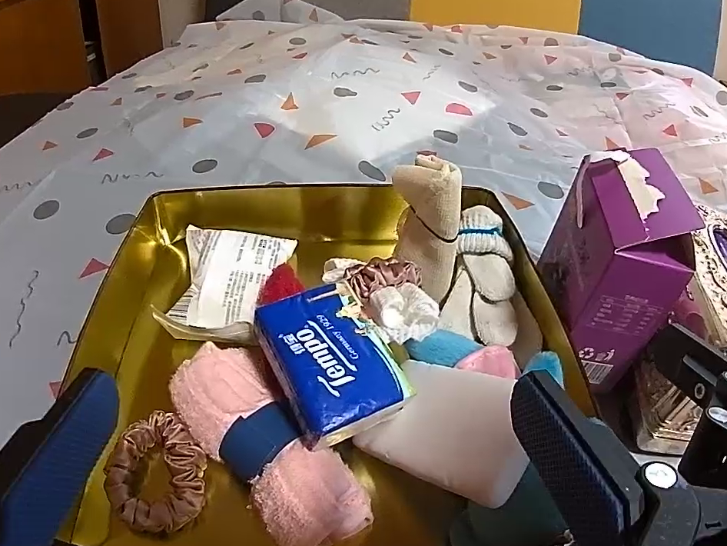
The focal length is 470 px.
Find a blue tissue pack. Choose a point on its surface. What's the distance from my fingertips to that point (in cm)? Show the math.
Where the fingertips would meet: pixel (313, 355), depth: about 13.1 cm
Blue tissue pack: pixel (327, 362), depth: about 21.3 cm
Ahead = object depth - fingertip depth = 21.3 - 13.1 = 8.2 cm
Right of the fingertips: about 0.7 cm
Down from the fingertips: about 2.5 cm
Total distance = sqrt(ahead^2 + right^2 + down^2) = sqrt(8.2^2 + 0.7^2 + 2.5^2) = 8.6 cm
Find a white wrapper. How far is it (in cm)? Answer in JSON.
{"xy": [233, 271], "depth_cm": 30.7}
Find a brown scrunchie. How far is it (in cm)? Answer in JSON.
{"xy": [154, 470], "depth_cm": 23.1}
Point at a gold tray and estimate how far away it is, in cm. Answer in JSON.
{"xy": [134, 280], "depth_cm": 32.6}
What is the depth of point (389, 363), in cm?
21.8
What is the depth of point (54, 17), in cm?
101.2
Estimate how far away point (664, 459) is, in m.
0.218
